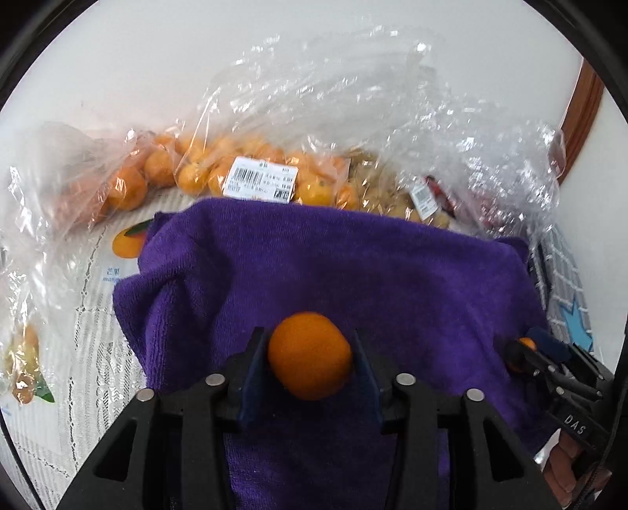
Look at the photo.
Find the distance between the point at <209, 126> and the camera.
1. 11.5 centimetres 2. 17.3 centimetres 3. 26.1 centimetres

2

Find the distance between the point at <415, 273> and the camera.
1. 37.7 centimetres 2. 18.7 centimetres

2

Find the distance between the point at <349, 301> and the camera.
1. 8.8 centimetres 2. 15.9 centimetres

2

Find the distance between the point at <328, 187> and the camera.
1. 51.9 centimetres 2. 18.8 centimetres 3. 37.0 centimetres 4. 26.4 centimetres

2

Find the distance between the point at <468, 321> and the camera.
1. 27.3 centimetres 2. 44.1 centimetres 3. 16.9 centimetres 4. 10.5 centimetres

3

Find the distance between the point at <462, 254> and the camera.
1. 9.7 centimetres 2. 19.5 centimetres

2

